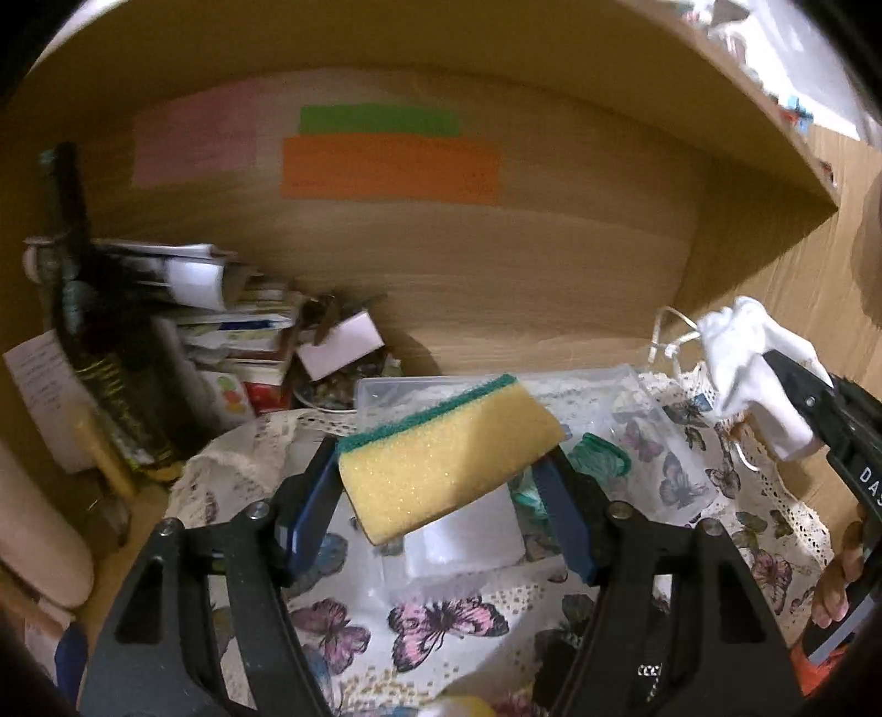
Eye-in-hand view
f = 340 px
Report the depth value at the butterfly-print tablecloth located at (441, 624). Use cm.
17.1 centimetres

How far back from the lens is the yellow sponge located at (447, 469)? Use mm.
92 millimetres

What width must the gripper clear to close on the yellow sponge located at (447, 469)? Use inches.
1.2 inches

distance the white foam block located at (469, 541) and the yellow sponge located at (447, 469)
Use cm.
13.9 centimetres

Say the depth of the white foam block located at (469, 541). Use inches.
7.8 inches

